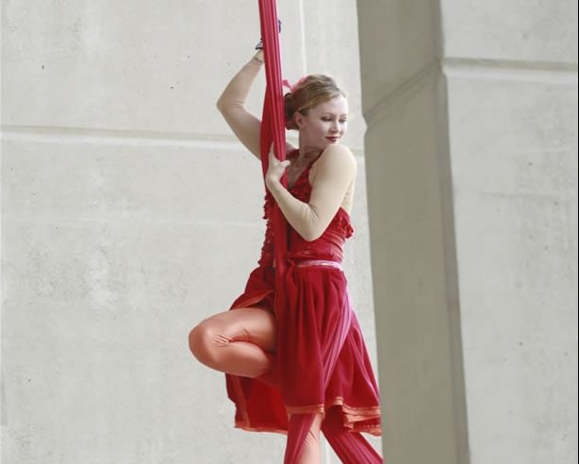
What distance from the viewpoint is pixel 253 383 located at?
28.8ft

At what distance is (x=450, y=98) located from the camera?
5.17m

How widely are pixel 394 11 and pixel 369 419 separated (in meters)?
3.14

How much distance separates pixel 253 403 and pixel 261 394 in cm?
5

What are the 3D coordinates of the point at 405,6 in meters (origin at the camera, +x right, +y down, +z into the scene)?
(0.25, -0.50, 5.46)

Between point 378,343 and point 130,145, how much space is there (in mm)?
6861

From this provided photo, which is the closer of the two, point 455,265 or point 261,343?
point 455,265

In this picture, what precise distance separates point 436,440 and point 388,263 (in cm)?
60

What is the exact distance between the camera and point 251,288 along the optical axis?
28.9 feet

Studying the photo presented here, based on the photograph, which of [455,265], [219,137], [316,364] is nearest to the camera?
[455,265]

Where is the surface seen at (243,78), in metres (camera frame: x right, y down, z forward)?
(-0.17, -0.58, 9.33)

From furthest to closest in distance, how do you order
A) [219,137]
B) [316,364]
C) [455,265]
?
1. [219,137]
2. [316,364]
3. [455,265]

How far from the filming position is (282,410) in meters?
8.79

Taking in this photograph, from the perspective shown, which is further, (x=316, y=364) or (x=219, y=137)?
(x=219, y=137)

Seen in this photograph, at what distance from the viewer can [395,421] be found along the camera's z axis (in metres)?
5.47

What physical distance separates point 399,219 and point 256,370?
3005 mm

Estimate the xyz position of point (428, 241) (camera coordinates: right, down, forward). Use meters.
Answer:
(0.29, 0.02, 5.22)

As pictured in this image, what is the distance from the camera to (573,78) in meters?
5.30

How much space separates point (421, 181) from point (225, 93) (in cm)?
424

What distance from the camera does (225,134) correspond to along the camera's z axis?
1266 centimetres

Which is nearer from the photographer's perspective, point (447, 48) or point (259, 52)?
point (447, 48)

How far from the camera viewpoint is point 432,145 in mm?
5205

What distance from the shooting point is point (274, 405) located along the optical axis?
28.8 feet
